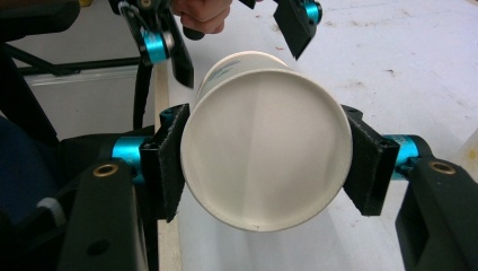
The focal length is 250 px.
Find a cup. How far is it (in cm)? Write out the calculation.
Position in the image: (265, 140)
Edge pixels: (196, 105), (335, 195)
Apparent size = sqrt((335 - 196)^2 + (195 - 105)^2) = 166 px
Physical size ≈ 5.8 cm
Distance = focal length * physical size / apparent size = 250 * 5.8 / 166 = 8.7 cm
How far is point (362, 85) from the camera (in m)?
0.273
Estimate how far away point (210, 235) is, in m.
0.169
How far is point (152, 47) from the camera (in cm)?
13.0
